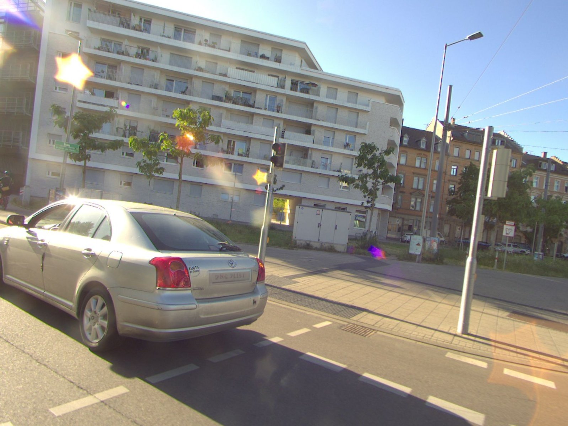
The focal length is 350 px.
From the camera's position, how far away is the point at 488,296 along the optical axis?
977 cm

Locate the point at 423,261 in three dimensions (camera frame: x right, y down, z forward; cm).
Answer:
(704, 235, 1721)

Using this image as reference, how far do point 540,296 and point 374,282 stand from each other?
19.3 feet

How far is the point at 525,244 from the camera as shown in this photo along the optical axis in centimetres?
6136

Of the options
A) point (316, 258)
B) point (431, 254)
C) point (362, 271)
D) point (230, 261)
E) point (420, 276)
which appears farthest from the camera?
point (431, 254)

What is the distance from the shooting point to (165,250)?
10.8 ft

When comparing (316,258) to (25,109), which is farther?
(25,109)

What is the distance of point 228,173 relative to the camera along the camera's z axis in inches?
1618

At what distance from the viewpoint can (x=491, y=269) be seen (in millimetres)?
18111

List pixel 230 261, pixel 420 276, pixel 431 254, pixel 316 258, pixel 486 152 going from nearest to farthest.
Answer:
pixel 230 261 → pixel 486 152 → pixel 420 276 → pixel 316 258 → pixel 431 254

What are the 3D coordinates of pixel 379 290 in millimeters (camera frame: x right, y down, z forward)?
(2421, 1896, 8675)

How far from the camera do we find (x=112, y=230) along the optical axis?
12.9 ft

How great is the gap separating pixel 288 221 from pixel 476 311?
1714 inches

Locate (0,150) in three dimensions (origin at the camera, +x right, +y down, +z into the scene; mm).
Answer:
(-30411, -6399, 39607)

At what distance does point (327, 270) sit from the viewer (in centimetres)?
1088

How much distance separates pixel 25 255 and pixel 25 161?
5194 cm

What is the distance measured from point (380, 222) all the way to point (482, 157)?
43332 mm

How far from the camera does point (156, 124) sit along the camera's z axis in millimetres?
40133

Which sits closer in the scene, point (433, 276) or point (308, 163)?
point (433, 276)

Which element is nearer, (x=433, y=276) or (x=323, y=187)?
(x=433, y=276)

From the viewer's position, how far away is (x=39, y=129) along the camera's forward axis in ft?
124

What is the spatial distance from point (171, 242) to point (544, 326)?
308 inches

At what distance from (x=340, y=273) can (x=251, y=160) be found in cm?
3154
